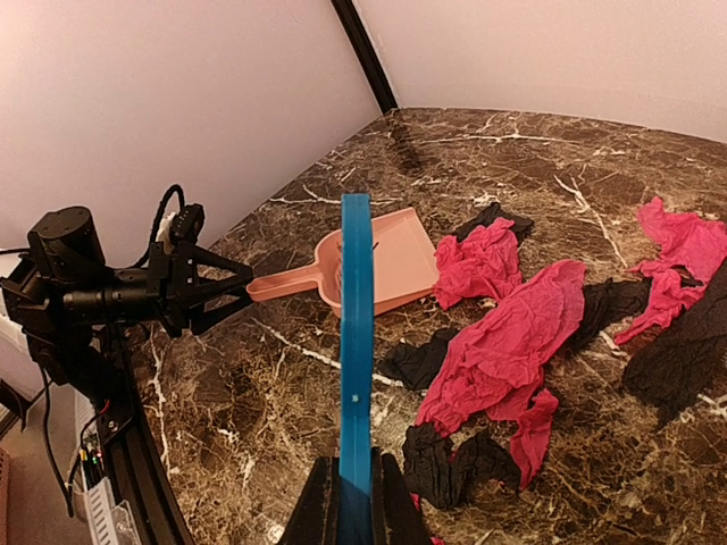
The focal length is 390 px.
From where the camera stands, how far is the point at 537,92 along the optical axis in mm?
536

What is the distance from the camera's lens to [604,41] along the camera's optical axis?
0.39m

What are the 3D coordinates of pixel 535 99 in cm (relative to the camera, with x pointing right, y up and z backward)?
(30.0, 28.6, -54.7)

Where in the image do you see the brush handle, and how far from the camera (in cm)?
(356, 340), 8.8 cm

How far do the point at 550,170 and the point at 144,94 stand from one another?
62.7cm

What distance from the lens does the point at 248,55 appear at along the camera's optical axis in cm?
63.0

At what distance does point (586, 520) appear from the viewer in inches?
6.73

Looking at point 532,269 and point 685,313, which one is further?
point 532,269

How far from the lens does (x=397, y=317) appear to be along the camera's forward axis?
36.1cm

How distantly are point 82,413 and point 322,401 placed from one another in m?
0.40

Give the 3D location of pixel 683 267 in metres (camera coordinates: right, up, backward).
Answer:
(0.268, 0.005, -0.237)

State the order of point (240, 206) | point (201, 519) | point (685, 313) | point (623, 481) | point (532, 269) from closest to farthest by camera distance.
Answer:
point (623, 481) < point (685, 313) < point (201, 519) < point (532, 269) < point (240, 206)

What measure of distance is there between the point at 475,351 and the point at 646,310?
144mm

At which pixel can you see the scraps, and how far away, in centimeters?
(511, 340), 26.6 centimeters

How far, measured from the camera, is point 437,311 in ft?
1.13

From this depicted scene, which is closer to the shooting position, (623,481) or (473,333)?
(623,481)

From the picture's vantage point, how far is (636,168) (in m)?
0.36

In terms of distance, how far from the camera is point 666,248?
10.30 inches

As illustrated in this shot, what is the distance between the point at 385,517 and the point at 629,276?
31.5 centimetres
